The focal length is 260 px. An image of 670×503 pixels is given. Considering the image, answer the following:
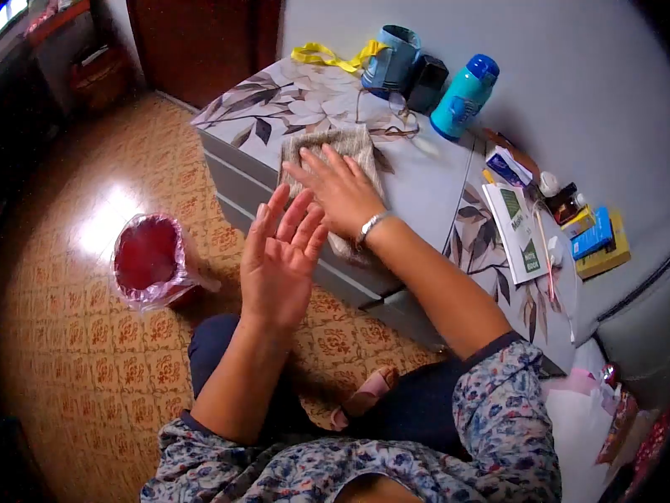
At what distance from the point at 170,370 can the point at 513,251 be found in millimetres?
962

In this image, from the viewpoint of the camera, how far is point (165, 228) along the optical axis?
1.833ft

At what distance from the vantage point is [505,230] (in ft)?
1.385

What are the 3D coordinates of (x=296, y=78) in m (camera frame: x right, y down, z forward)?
(-0.077, -0.375, 0.464)

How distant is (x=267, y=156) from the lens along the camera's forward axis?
0.374 meters

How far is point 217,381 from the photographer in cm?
24.1

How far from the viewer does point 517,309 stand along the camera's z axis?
0.384 metres

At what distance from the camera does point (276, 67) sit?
0.472m

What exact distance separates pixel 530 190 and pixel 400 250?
1.650 ft

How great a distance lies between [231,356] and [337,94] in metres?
0.503

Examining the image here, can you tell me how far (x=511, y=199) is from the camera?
0.453 m

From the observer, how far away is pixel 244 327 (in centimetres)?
24.6

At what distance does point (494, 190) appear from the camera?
0.445m

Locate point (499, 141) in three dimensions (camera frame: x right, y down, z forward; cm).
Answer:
(39.6, -25.8, 48.3)

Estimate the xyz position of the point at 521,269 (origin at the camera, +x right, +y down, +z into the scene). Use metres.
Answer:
(0.356, 0.036, 0.396)

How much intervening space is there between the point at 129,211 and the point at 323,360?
2.960 ft

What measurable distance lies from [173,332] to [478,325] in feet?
2.678

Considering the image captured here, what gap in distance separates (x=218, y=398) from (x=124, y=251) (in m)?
0.517
